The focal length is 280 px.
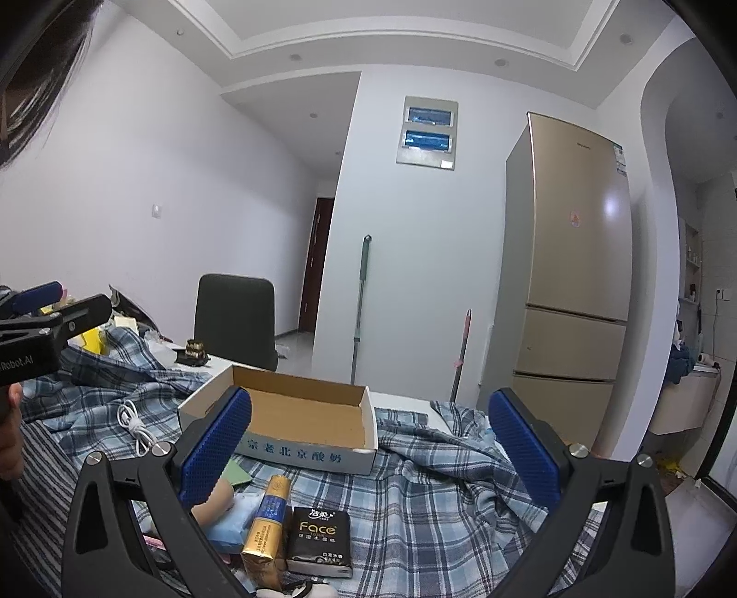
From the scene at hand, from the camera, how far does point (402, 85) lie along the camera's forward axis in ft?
4.620

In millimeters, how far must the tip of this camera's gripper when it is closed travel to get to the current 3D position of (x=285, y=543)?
149

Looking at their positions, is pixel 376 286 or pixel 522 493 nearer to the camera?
pixel 522 493

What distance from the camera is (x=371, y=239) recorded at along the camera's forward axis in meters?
1.509

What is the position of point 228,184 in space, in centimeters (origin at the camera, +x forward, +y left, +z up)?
(224.2, 130.4, 115.4)

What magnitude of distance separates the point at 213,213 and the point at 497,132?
2.315 m

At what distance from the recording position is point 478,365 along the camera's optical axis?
4.671 feet

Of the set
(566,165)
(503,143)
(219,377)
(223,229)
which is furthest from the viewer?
(223,229)

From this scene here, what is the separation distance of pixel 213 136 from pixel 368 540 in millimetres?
2705

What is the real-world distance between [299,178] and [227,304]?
122.96 inches

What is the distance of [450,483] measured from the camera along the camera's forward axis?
27.0 centimetres

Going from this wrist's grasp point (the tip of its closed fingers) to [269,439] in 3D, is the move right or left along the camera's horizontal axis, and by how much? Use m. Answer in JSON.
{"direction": "left", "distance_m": 0.107}

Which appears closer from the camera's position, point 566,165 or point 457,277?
point 566,165

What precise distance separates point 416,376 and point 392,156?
4.104ft

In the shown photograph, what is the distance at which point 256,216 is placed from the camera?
2.833m

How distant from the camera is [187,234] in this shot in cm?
189.7

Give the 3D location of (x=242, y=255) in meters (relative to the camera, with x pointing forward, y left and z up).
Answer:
(2.736, 1.310, 0.543)

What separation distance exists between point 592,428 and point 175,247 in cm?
280.3

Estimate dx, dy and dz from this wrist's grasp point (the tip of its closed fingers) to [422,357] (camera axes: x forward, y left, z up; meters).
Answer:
(1.351, -0.292, -0.231)

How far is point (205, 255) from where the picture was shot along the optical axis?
7.138 feet

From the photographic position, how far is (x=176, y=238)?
1777 millimetres

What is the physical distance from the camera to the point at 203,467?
0.211 feet

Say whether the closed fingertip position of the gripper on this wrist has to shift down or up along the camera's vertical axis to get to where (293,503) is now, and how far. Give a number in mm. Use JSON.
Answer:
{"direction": "down", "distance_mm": 154}

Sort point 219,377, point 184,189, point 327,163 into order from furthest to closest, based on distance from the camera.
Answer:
1. point 327,163
2. point 184,189
3. point 219,377

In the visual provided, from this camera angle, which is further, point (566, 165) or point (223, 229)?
point (223, 229)

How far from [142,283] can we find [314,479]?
2.006 m

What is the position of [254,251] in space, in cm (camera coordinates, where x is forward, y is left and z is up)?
(294.7, 126.1, 61.9)
